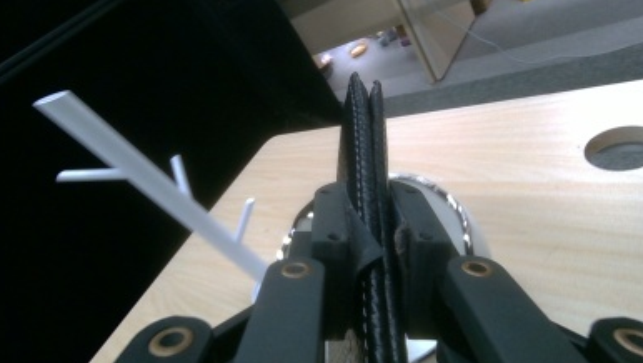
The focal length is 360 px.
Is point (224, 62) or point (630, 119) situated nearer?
point (630, 119)

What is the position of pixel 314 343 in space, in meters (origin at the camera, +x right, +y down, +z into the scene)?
(-0.001, 0.023, 0.052)

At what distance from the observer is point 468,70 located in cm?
173.3

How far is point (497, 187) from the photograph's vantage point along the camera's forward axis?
32.1 centimetres

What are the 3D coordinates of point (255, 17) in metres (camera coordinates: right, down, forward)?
(-0.215, -0.540, 1.202)

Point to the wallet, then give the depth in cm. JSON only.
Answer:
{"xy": [365, 144], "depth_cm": 11.7}

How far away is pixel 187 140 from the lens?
1147 millimetres

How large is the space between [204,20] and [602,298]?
1.229 meters

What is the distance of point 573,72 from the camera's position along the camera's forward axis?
132.9 cm

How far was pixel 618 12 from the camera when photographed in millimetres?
1418

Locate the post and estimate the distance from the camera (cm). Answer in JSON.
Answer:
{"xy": [145, 180], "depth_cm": 28.8}

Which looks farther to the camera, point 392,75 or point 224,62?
point 392,75

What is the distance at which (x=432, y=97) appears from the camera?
175.2 cm

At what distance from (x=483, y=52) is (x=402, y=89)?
43.5 centimetres

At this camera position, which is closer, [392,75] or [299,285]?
[299,285]

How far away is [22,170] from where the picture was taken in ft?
2.913

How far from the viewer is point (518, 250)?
26.8cm

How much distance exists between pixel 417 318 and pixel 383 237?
0.067 feet

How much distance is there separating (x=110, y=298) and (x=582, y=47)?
1.864 m
